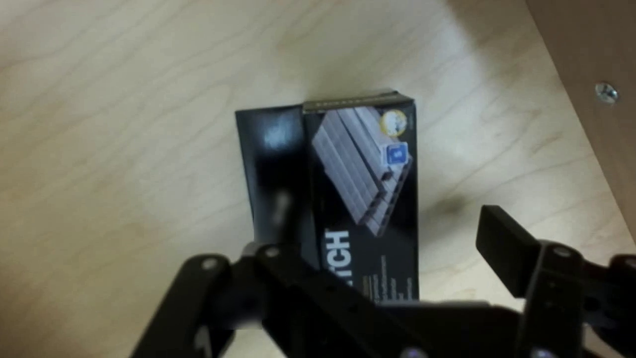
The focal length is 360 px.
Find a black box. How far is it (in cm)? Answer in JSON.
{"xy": [334, 193], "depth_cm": 14.4}
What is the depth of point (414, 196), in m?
0.146
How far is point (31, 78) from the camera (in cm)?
15.3
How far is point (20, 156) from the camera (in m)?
0.163
